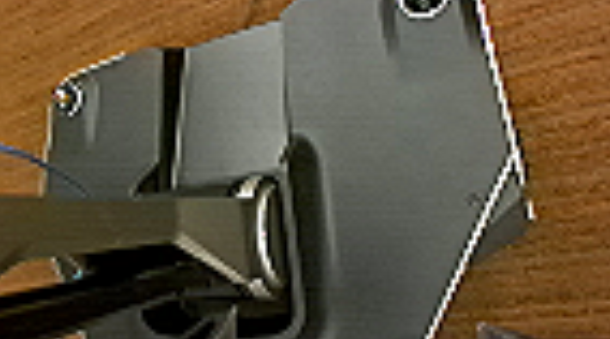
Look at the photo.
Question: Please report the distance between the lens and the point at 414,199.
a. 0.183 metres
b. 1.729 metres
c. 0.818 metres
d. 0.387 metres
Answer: d.

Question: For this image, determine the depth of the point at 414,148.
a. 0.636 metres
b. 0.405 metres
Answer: b.

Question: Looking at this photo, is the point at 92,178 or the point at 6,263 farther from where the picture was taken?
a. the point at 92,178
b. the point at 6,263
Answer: a.

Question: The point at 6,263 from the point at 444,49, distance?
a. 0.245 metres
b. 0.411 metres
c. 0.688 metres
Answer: b.

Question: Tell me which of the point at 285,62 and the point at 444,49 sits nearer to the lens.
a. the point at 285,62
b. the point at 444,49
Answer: b.

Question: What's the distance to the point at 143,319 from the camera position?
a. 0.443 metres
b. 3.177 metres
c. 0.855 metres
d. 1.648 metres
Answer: a.

